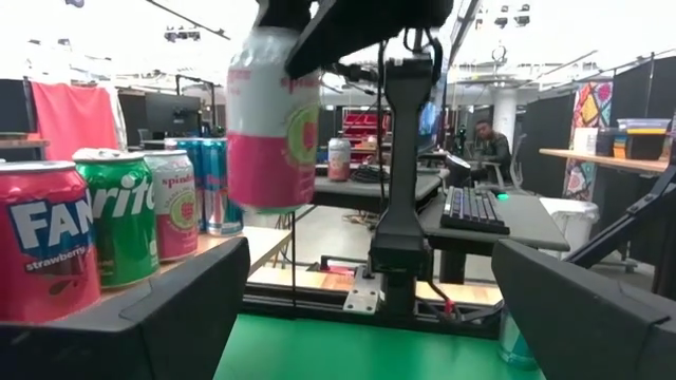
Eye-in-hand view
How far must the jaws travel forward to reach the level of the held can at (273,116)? 12.5cm
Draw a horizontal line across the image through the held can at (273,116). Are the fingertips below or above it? Below
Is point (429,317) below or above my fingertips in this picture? Below
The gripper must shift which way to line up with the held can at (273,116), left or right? Left
